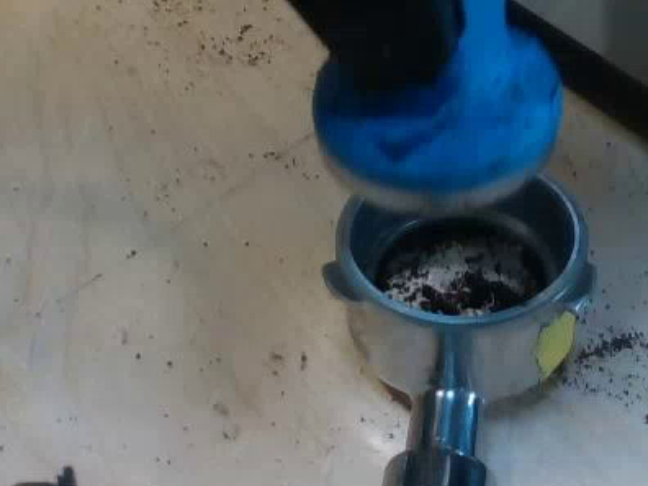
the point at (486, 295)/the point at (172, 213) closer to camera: point at (486, 295)
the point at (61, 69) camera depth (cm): 34.0
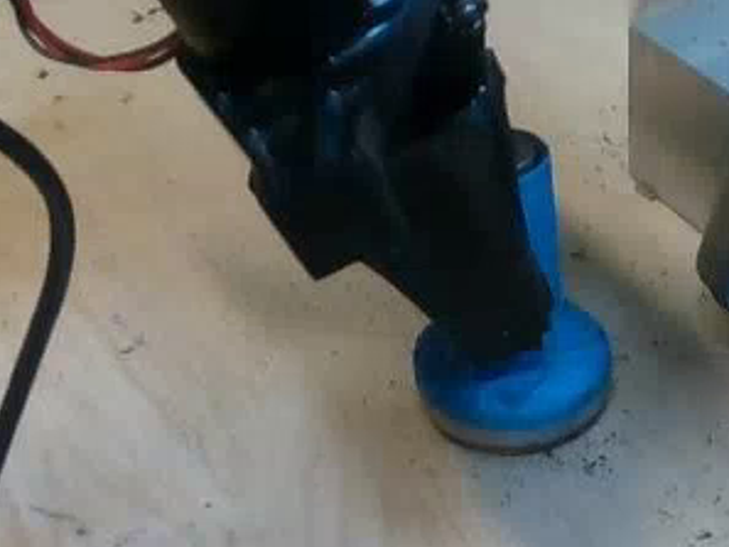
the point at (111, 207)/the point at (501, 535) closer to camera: point at (501, 535)
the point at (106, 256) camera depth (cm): 45.6
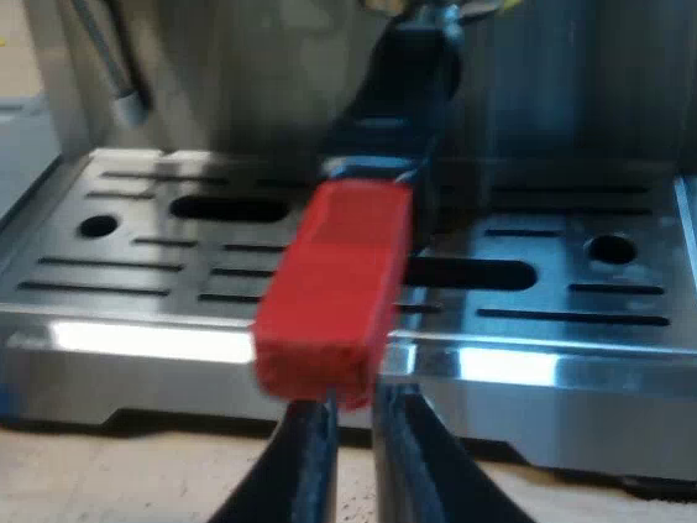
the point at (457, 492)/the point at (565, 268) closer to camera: point at (457, 492)
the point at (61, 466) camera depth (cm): 31.4
